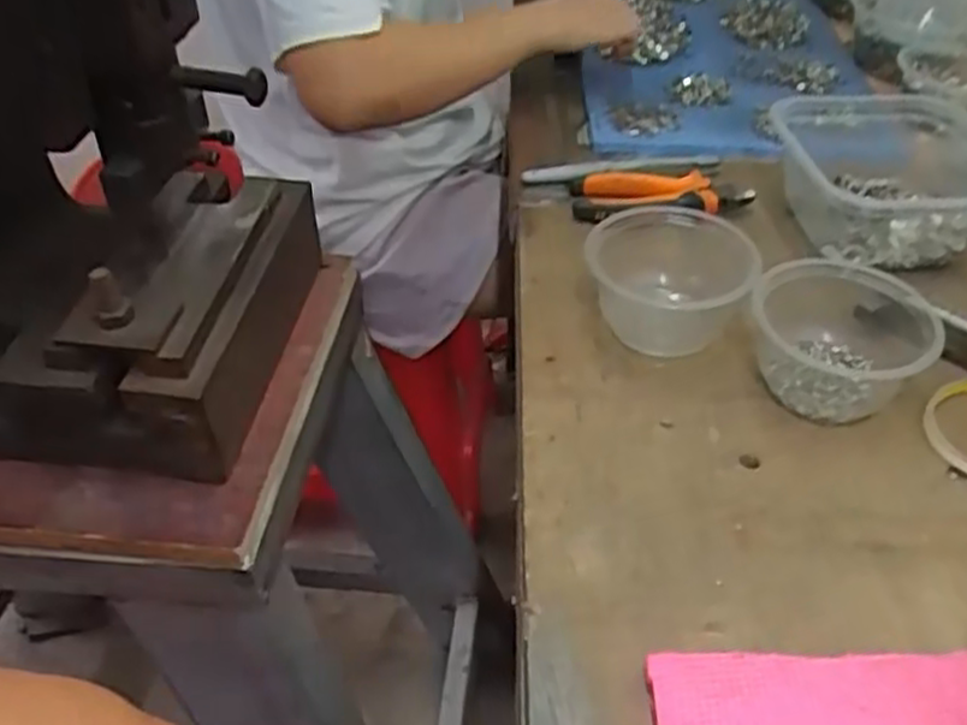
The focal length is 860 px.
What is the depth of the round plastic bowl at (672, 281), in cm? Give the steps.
Edges: (585, 261), (762, 261)
Actual size across the view ≈ 12.4 cm
Size in pixels = 762 − 585 = 177 px
Depth = focal length × actual size / size in pixels = 860 × 12.4 / 177 = 60.2 cm
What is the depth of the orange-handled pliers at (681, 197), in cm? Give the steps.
Edges: (572, 205), (755, 190)
Actual size across the view ≈ 15.6 cm
Size in pixels = √((755 − 572)² + (205 − 190)²) = 184 px
Depth = focal length × actual size / size in pixels = 860 × 15.6 / 184 = 72.9 cm
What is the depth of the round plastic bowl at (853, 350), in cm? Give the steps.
Edges: (753, 340), (945, 340)
Actual size across the view ≈ 12.7 cm
Size in pixels = 945 − 753 = 192 px
Depth = focal length × actual size / size in pixels = 860 × 12.7 / 192 = 56.9 cm
